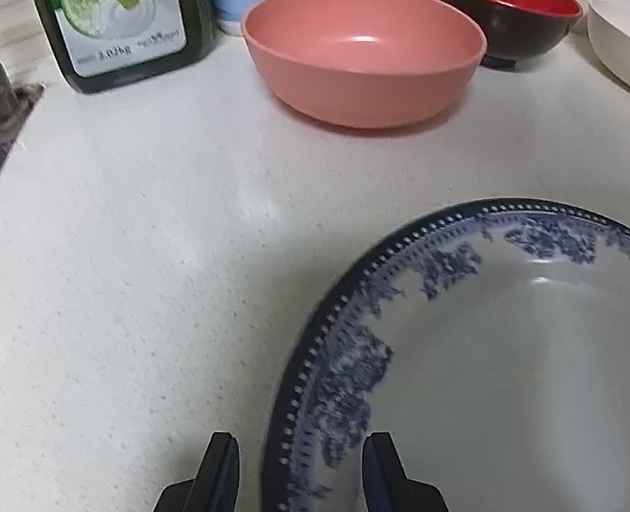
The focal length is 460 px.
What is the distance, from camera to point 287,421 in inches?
4.48

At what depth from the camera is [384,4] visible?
260 mm

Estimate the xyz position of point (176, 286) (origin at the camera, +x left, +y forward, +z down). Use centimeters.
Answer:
(5.6, 18.0, 1.1)

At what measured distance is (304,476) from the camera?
106 mm

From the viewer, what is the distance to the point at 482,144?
0.779ft

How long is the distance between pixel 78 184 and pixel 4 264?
5.8cm

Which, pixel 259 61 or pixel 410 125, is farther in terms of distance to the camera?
pixel 410 125

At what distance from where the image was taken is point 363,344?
135 millimetres

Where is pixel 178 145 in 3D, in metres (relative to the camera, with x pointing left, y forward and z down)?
(0.073, 0.237, -0.062)

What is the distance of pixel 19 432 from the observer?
0.457ft

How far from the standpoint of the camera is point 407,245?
0.154m

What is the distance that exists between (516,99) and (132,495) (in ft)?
0.994

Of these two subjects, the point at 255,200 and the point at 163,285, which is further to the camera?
the point at 255,200

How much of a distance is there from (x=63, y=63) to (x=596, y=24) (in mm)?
398

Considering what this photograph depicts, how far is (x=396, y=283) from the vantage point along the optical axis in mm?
148

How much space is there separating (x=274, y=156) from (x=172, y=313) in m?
0.099

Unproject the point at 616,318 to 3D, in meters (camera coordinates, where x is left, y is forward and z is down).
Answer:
(-0.125, 0.159, 0.021)

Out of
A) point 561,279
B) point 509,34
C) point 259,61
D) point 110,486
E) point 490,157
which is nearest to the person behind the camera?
point 110,486

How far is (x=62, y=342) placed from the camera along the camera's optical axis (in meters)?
0.164

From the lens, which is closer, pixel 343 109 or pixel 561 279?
pixel 561 279

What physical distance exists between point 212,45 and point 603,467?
34.4cm

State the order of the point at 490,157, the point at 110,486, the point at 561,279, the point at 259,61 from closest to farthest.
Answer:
the point at 110,486 < the point at 561,279 < the point at 259,61 < the point at 490,157

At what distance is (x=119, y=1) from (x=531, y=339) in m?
0.282
